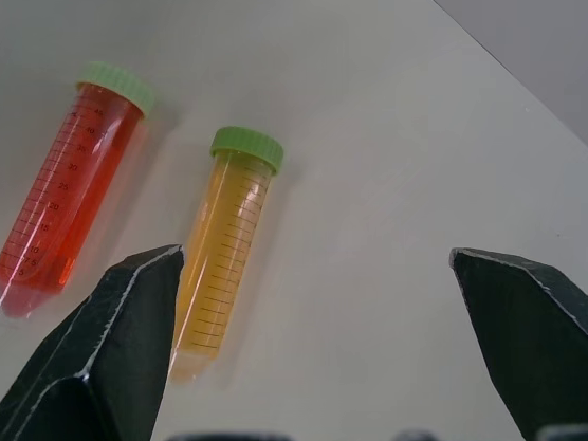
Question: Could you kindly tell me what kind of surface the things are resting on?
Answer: A plain, pale, flat surface

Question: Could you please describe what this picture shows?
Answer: Two capped tubes with measurement markings, one red and one yellow-orange, lie on a pale surface between the dark fingers of a gripper.

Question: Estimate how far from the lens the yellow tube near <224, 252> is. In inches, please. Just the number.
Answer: 8

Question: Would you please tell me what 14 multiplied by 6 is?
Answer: 84

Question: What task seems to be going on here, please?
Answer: Possibly picking up a tube

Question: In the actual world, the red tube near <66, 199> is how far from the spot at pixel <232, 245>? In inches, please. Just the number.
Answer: 3

